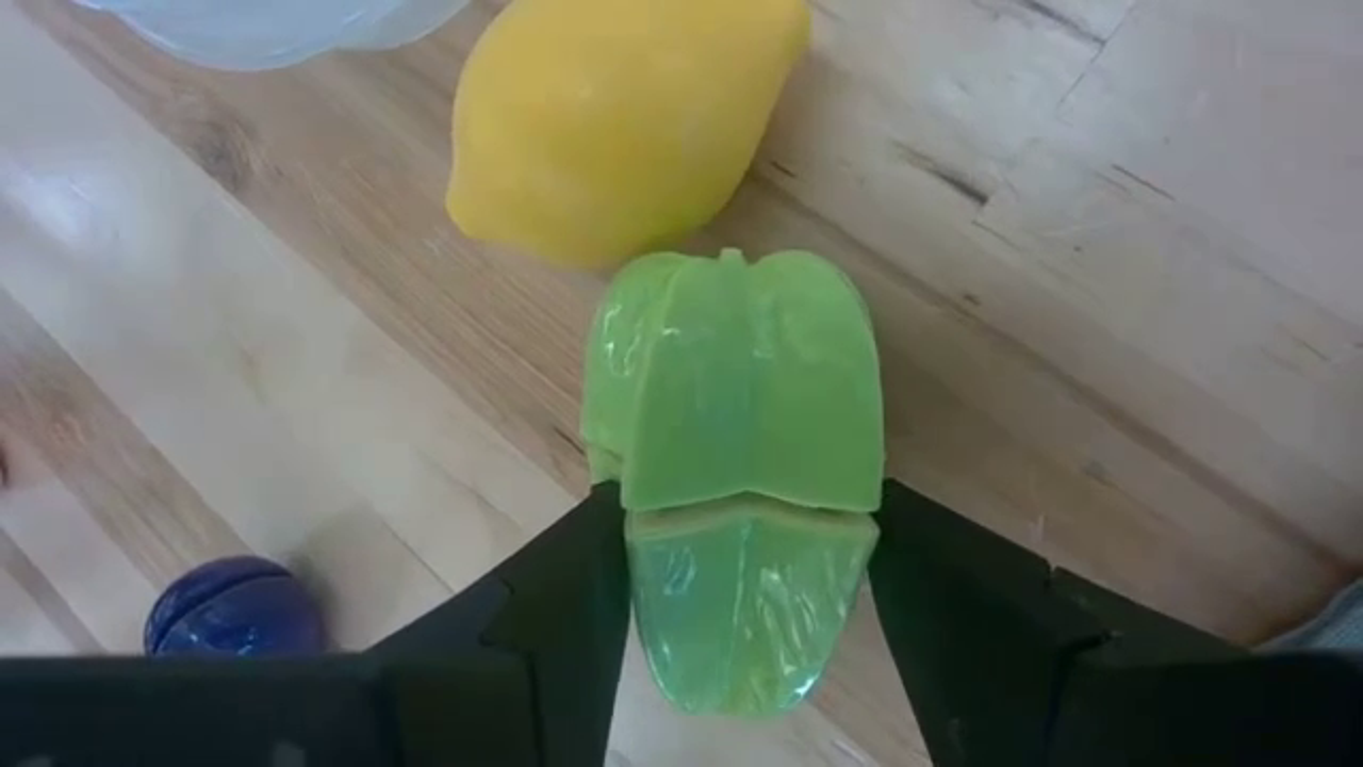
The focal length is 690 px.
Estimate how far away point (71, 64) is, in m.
0.20
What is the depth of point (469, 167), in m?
0.10
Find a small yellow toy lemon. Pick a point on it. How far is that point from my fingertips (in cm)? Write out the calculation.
Where the fingertips would meet: pixel (752, 504), depth ≈ 10.9 cm
Small yellow toy lemon: pixel (618, 111), depth ≈ 9.4 cm
Ahead = object depth - fingertip depth = 9.4 - 10.9 = -1.5 cm
Right of the fingertips ≈ -2.0 cm
Down from the fingertips ≈ -5.6 cm
Total distance = sqrt(ahead^2 + right^2 + down^2) = sqrt((-1.5)^2 + (-2.0)^2 + (-5.6)^2) = 6.1 cm
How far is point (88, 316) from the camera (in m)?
0.21
